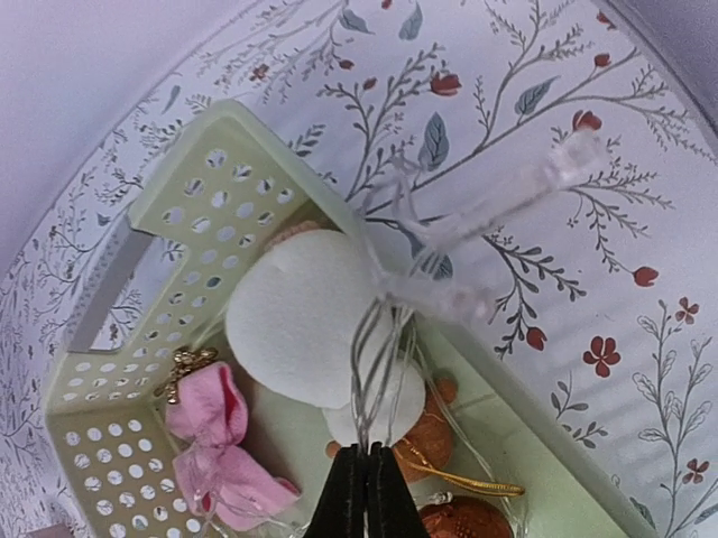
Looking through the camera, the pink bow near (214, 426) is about 17.9 centimetres away.
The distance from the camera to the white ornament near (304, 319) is 15.8 centimetres.
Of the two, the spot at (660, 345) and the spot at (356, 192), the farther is the spot at (356, 192).
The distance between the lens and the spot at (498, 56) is 17.0 centimetres.
